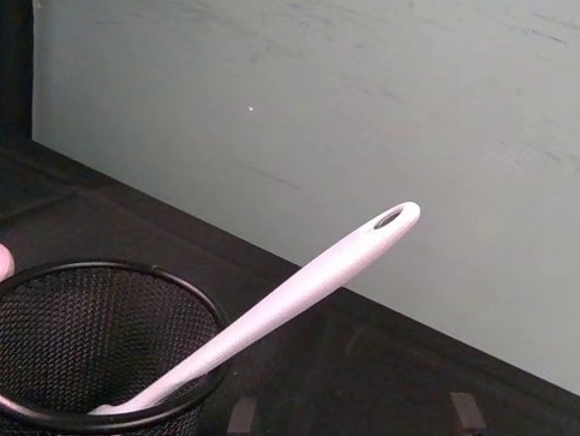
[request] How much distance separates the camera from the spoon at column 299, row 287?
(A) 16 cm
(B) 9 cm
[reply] (A) 16 cm
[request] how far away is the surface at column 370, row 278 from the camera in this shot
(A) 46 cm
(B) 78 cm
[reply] (B) 78 cm
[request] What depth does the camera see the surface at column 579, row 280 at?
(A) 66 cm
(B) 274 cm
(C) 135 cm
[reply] (A) 66 cm
